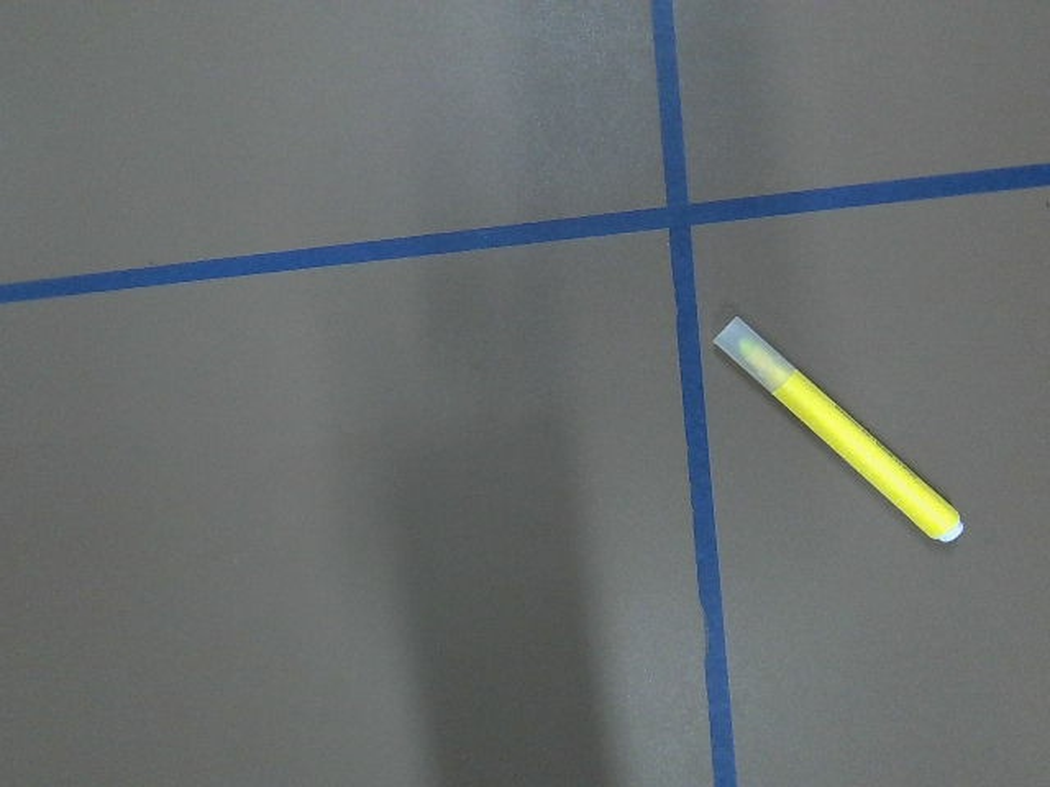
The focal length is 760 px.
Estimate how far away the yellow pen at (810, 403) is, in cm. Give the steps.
Actual span ≈ 13.3 cm
Edge pixels: (726, 328), (957, 536)
Span in pixels = √((957 − 726)² + (536 − 328)²) = 311 px
Distance from the camera = focal length × actual span ÷ span in pixels = 760 × 13.3 ÷ 311 = 32.5 cm
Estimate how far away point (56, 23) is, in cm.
40.2
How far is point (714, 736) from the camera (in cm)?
34.8
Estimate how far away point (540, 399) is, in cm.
36.2
